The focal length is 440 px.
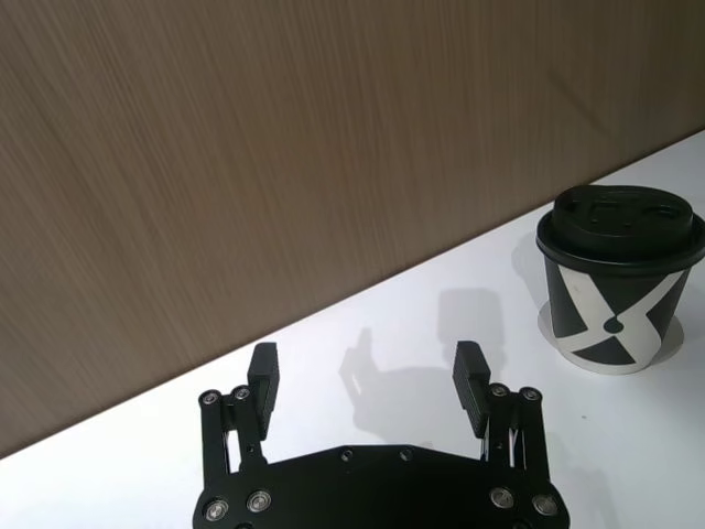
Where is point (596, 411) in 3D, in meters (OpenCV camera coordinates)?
(0.153, 0.089, 0.270)

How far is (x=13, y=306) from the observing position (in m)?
0.305

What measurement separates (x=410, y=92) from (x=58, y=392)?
0.385 meters

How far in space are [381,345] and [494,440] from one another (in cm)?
24.2

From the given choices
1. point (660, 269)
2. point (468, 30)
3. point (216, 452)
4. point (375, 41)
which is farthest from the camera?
point (468, 30)

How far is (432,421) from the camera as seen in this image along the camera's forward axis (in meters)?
0.293

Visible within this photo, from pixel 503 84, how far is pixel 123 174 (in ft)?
1.158

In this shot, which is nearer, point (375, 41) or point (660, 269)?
point (660, 269)

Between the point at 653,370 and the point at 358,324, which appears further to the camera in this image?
the point at 358,324

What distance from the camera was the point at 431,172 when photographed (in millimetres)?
425

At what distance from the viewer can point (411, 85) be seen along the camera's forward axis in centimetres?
37.9

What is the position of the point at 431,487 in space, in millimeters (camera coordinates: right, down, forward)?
(18, 49, 98)

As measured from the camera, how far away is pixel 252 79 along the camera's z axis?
12.50 inches

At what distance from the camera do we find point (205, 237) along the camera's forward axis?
0.347 m

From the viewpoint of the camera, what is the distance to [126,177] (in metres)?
0.304

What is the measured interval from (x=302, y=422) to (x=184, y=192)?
19.2 cm

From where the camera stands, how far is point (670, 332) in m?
0.311

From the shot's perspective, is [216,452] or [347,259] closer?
[216,452]

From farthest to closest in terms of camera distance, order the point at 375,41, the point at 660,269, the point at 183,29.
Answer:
1. the point at 375,41
2. the point at 183,29
3. the point at 660,269

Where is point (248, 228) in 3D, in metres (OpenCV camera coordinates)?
(-0.087, -0.034, 0.361)

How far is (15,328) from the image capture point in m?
0.311

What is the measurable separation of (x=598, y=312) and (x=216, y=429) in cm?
22.6

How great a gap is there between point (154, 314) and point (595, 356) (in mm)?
329
